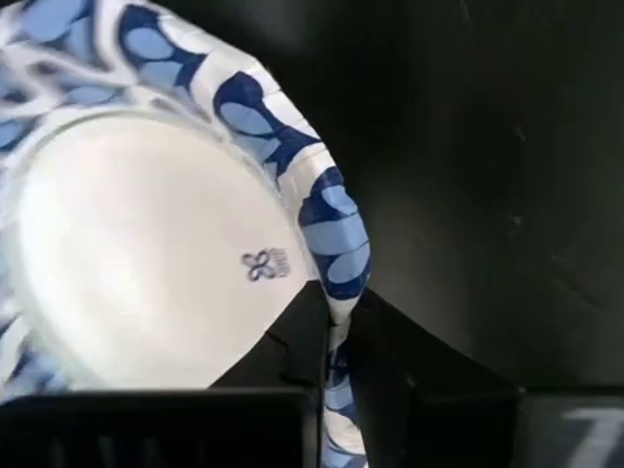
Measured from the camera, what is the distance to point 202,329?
0.148 metres

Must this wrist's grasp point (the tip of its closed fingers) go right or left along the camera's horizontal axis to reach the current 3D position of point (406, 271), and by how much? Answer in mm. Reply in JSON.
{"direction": "right", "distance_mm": 26}

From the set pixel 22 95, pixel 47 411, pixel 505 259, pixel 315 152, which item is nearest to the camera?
pixel 47 411

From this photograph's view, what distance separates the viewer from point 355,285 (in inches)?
3.49

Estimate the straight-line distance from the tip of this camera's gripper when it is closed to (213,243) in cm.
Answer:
5.3

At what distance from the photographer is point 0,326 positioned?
148 mm

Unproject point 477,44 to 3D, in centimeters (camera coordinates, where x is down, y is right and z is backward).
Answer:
(-5.7, 5.0, -12.8)

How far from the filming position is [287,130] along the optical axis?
86mm

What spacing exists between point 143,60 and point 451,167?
9.9 centimetres

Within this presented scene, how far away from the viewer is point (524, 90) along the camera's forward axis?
0.430 feet

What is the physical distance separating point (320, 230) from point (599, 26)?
4.26 inches

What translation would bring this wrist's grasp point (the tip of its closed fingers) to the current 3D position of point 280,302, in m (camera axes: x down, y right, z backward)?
(0.003, -0.019, -0.023)

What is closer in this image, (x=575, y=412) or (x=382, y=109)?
(x=575, y=412)

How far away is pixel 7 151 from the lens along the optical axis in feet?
0.436

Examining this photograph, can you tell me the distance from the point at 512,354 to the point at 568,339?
21 mm

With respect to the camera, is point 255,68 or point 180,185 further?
point 180,185

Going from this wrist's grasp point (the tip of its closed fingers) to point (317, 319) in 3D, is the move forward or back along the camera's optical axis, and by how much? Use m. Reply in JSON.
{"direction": "back", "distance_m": 0.028}

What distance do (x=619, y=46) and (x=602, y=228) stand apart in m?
0.058

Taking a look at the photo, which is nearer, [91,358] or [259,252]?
[259,252]

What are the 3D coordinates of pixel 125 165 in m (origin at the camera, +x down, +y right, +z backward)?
(-0.022, -0.060, -0.136)

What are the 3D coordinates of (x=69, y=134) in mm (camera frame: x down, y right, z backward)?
(-32, -77, -133)

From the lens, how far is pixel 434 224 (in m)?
0.150

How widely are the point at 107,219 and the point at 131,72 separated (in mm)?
57

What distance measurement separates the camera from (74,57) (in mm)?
107

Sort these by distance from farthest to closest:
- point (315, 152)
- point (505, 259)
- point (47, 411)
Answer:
point (505, 259) > point (315, 152) > point (47, 411)

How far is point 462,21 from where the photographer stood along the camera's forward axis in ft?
0.413
